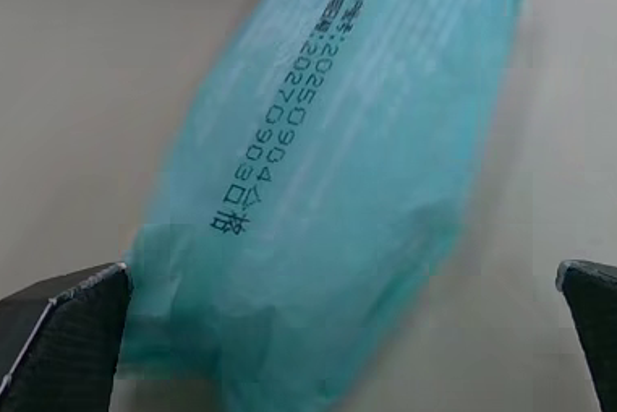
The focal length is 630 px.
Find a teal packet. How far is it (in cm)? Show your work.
Location: (323, 164)
Edges: (192, 109), (455, 238)
Apparent span = √((455 − 192)² + (238 − 109)²) = 293 px
Physical span ≈ 5.2 cm
Depth = focal length × physical span / apparent span = 630 × 5.2 / 293 = 11.2 cm
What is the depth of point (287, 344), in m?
0.095
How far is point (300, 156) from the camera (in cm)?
10.6
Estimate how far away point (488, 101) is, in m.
0.120
